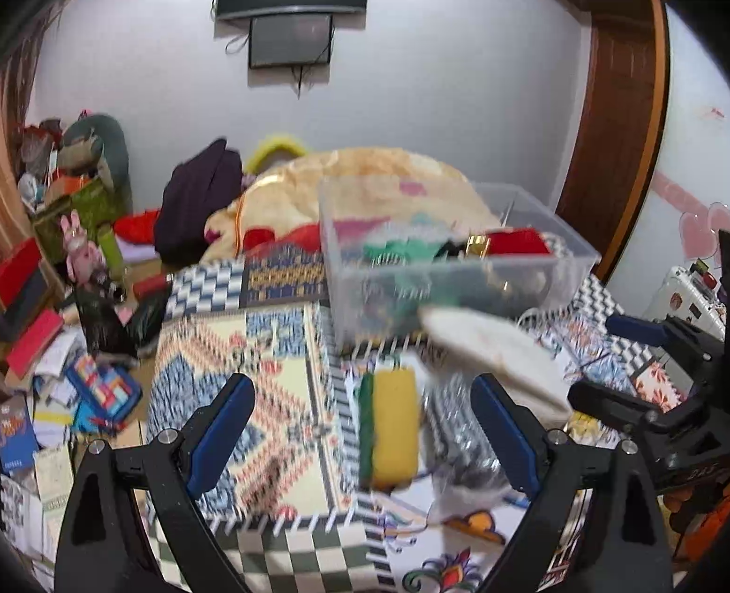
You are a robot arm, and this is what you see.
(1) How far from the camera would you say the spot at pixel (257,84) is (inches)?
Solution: 42.5 inches.
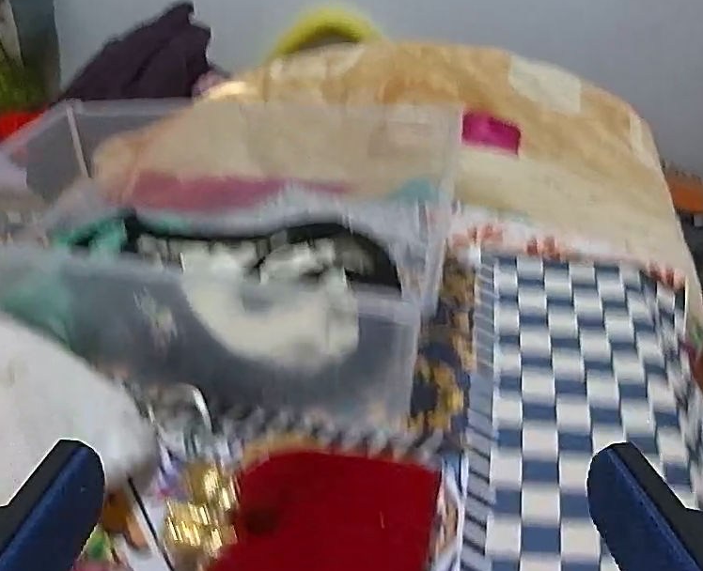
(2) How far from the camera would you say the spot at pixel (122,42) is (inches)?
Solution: 38.0 inches.
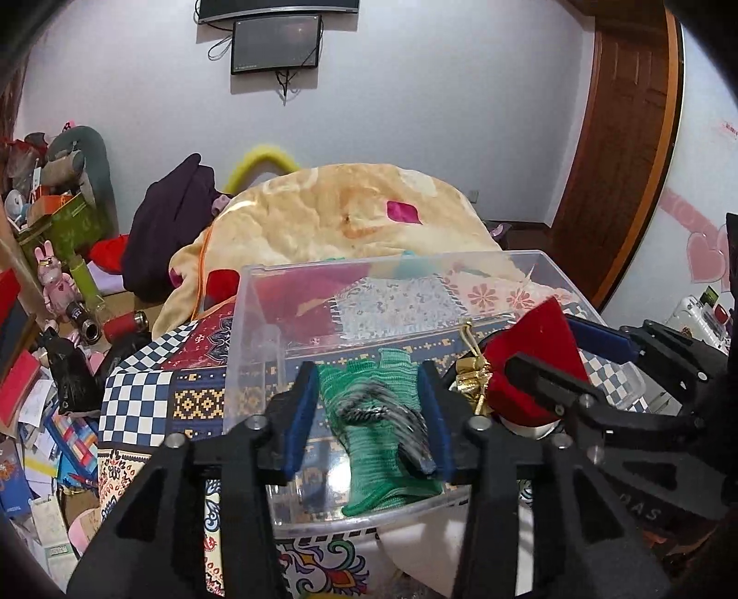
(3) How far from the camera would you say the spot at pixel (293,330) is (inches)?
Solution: 8.8 inches.
